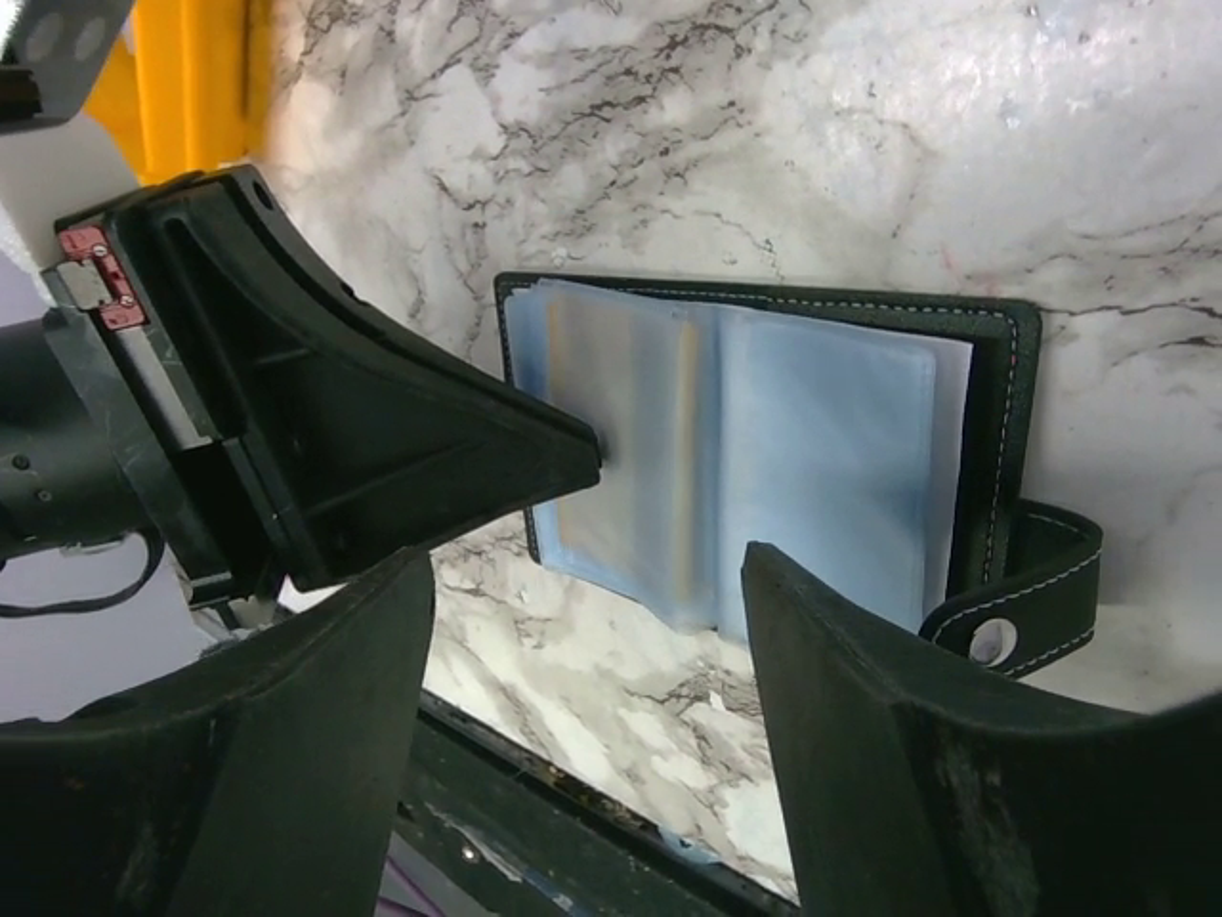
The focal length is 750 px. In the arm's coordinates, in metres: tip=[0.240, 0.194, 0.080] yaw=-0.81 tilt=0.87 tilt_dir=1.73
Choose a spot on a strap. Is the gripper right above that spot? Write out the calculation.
Strap: pixel (1045, 593)
Going straight down, the gripper lands at: (754, 472)
Offset right in the image: about 0.071 m
Offset up in the image: about 0.002 m
Image right, in the arm's axes = (cos(yaw), sin(yaw)) = (cos(-0.81), sin(-0.81)) = (0.689, -0.724)
Image up, in the arm's axes = (-sin(yaw), cos(yaw)) = (0.724, 0.689)
Move = offset right * image right + offset up * image up = 0.071 * (0.689, -0.724) + 0.002 * (0.724, 0.689) = (0.050, -0.050) m
New position = tip + move = (0.240, 0.194) + (0.050, -0.050) = (0.290, 0.144) m
Distance to move = sqrt(0.050^2 + (-0.050)^2) = 0.071 m
Lined up (within 0.02 m)? 0.071 >= 0.02, so no
